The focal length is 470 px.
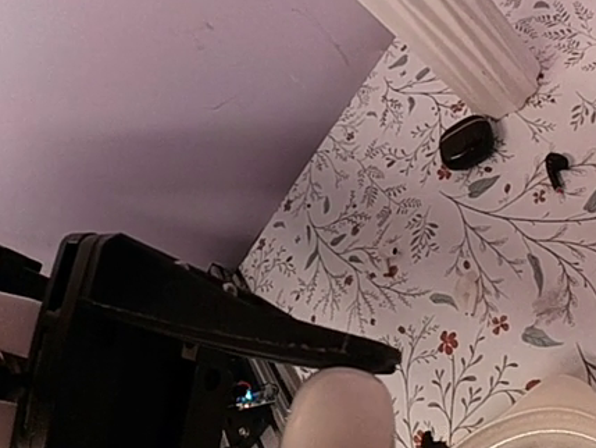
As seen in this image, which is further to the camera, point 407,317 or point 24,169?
point 24,169

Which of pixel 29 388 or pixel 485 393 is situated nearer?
pixel 29 388

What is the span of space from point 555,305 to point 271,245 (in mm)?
393

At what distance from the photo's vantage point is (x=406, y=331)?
1.257ft

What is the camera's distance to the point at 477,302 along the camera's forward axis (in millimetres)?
340

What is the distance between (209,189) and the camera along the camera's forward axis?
0.678 m

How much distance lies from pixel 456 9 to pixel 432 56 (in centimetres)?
4.8

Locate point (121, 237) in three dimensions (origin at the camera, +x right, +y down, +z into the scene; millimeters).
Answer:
(-48, 4, 122)

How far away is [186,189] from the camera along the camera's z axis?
66.5 cm

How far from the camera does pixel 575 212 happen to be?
0.986ft

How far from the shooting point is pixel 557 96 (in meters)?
0.352

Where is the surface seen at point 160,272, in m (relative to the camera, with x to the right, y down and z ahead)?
(-0.034, 0.012, 0.115)

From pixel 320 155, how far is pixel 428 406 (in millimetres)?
376

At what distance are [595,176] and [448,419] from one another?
0.685ft

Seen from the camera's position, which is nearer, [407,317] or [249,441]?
[407,317]

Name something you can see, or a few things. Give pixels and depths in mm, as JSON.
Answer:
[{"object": "black oval case", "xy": [466, 142], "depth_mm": 388}]

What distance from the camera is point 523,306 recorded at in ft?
1.004

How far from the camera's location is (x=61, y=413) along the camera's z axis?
0.108m
